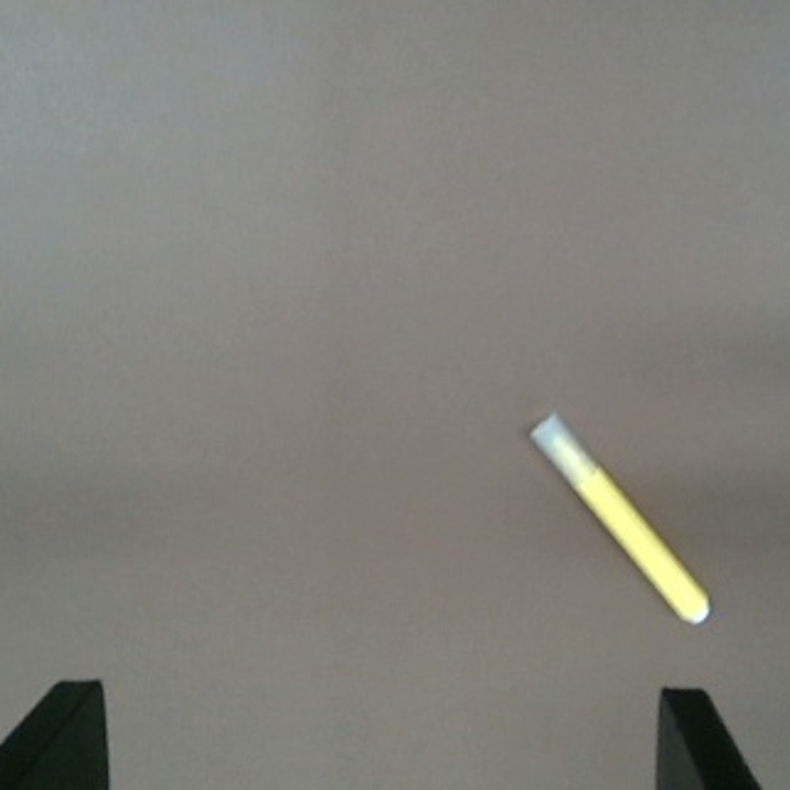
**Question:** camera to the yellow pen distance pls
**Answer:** Around 48.6 cm

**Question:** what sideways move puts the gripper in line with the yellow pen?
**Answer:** Right: 8.8 cm

